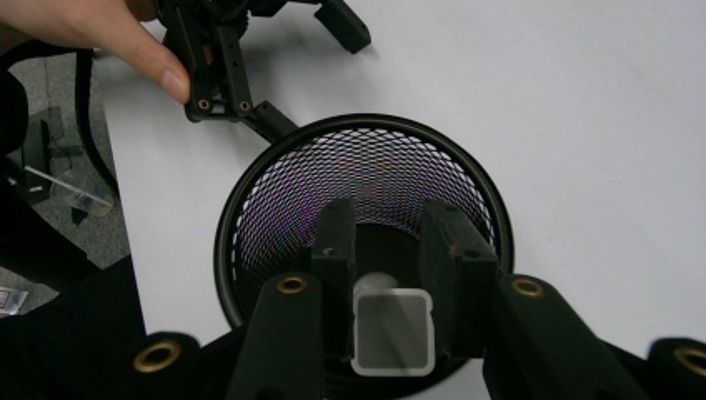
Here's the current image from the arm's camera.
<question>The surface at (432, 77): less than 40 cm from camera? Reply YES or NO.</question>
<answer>YES</answer>
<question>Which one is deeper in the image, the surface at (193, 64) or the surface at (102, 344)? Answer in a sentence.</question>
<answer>The surface at (102, 344) sits farther back.</answer>
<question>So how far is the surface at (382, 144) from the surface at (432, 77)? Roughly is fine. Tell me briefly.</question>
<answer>Approximately 15 cm.</answer>
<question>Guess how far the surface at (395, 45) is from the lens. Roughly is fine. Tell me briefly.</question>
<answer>Depth: 28 cm.</answer>
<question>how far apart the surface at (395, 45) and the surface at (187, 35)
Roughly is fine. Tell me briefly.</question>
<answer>Just about 15 cm.</answer>
